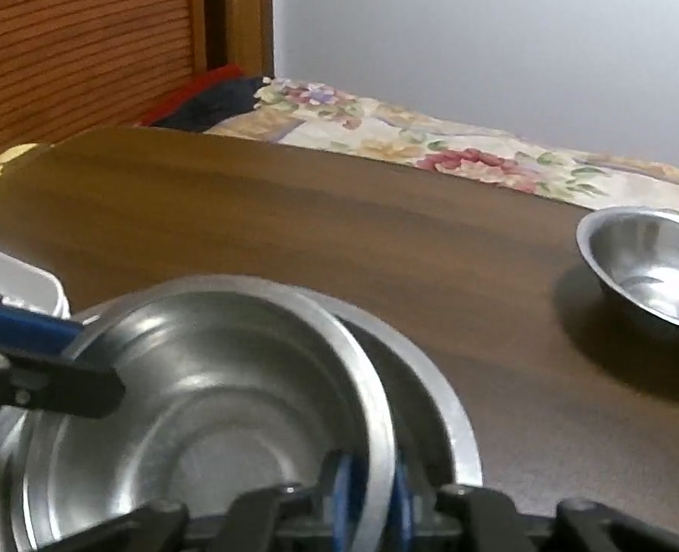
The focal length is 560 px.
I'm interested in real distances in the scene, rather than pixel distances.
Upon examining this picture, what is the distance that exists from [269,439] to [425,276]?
7.12 inches

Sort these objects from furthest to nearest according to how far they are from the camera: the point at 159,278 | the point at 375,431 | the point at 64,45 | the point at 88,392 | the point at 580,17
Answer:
the point at 580,17 → the point at 64,45 → the point at 159,278 → the point at 88,392 → the point at 375,431

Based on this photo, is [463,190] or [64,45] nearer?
[463,190]

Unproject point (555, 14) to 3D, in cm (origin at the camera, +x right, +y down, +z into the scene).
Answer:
(74.2, -94.8, 172.9)

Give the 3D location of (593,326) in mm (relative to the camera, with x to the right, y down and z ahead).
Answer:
(140, 26, 288)

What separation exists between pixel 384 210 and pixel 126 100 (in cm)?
98.5

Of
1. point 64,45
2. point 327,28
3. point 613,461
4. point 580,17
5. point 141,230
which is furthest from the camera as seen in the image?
point 327,28

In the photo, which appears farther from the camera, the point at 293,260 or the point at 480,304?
the point at 293,260

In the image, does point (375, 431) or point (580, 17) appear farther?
point (580, 17)

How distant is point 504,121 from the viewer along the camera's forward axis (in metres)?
2.02

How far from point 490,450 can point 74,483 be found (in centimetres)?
16.3

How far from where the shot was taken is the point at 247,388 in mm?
177

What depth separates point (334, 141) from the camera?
124.0 cm

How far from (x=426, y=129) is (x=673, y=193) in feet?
2.01

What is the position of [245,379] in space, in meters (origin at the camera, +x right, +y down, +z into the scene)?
(-0.030, 0.033, 0.177)

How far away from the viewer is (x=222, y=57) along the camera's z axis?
135.5 cm

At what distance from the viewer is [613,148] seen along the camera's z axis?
6.086ft

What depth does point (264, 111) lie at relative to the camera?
4.371 ft

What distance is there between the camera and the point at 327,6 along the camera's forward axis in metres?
2.14

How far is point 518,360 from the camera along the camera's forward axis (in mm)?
267

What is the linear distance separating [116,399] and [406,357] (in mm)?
95

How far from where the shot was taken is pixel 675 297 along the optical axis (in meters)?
0.30

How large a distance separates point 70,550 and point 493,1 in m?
2.12
